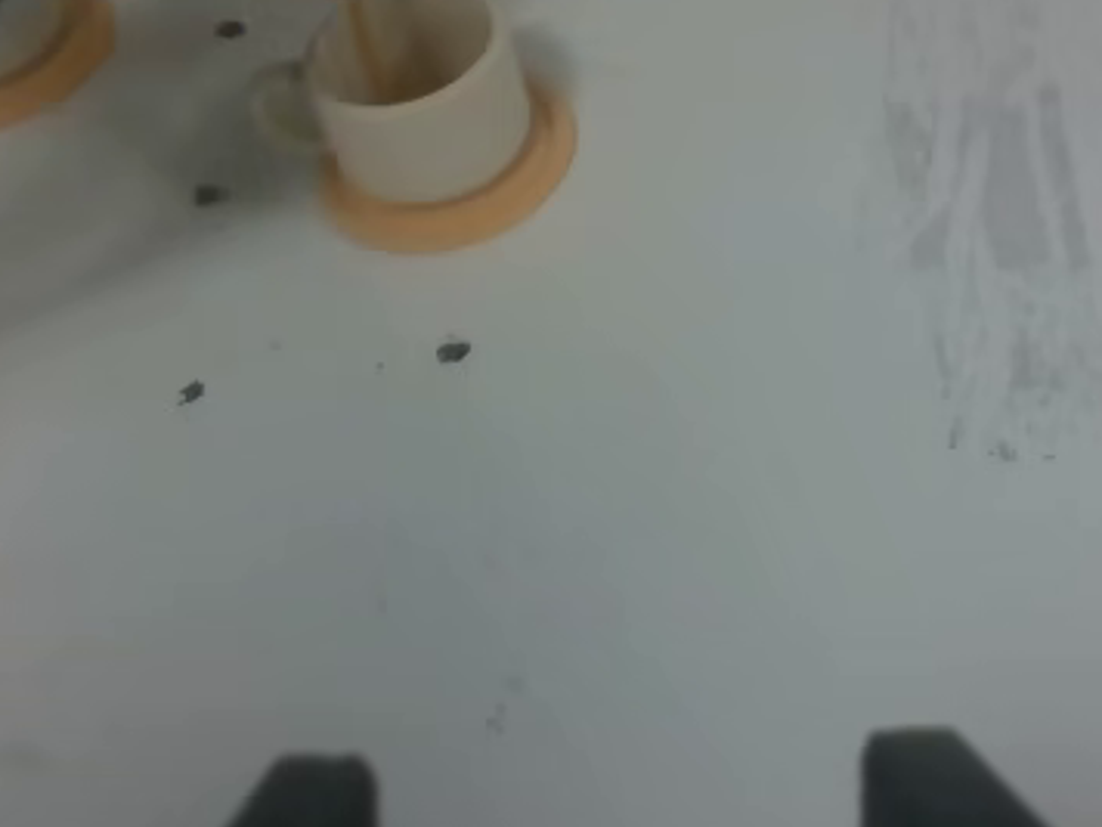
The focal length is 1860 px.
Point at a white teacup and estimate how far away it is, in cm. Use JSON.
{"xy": [428, 147], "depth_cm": 48.5}
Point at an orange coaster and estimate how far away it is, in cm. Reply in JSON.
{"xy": [35, 88], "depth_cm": 57.6}
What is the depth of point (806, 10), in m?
0.535
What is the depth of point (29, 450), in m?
0.487
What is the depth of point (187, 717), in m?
0.423
